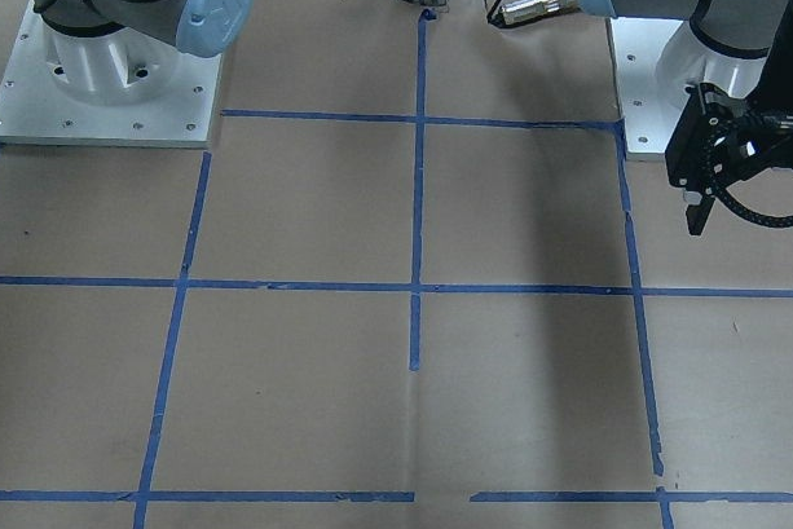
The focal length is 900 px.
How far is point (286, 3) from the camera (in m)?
1.176
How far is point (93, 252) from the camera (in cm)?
97.6
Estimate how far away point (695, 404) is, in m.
0.912
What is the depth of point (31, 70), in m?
1.086
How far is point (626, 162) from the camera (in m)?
1.069
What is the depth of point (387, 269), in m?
0.984
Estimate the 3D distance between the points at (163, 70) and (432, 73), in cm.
32.3
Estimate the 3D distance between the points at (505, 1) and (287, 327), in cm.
54.4
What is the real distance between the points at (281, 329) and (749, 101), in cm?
56.8
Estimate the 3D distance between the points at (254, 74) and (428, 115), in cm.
22.6
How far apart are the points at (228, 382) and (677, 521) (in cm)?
46.1
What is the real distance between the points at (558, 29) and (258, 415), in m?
0.645
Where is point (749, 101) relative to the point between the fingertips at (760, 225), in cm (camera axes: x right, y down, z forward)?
-3.1, -5.8, -8.3
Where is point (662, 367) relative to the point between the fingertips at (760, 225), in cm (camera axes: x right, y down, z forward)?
0.2, 9.7, 33.7
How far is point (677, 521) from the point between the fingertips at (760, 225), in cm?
35.1
